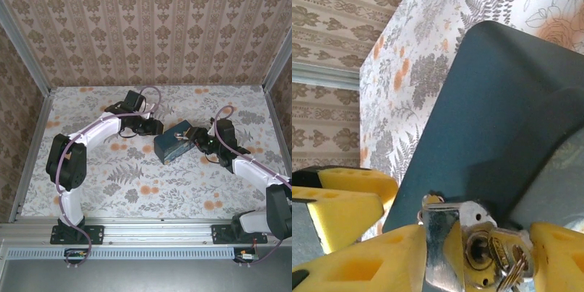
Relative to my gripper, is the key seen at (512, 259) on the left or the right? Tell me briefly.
Right!
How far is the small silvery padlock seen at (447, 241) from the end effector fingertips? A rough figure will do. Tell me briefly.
1cm in a straight line.
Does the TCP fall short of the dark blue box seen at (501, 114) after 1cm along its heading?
Yes.
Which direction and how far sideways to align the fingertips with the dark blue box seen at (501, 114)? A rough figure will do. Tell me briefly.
Something like 1cm to the right.
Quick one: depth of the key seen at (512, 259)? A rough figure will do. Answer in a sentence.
The depth is 9cm.
